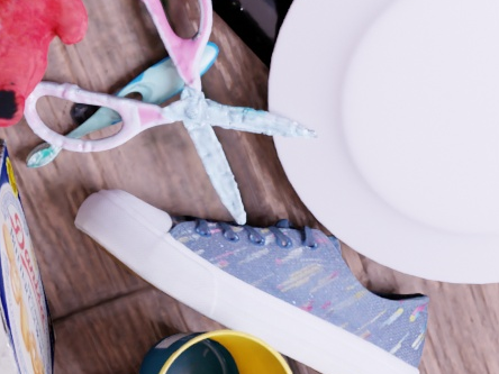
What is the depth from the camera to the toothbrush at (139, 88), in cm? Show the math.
Opposite edges: (31, 168), (217, 45)
Actual span parallel to the image plane ~ 13.2 cm
Span in the image = sqrt((217 - 31)**2 + (168 - 45)**2) = 223 px
Focal length ~ 1030 px
Depth = focal length * actual span / span in the image = 1030 * 13.2 / 223 = 61.0 cm
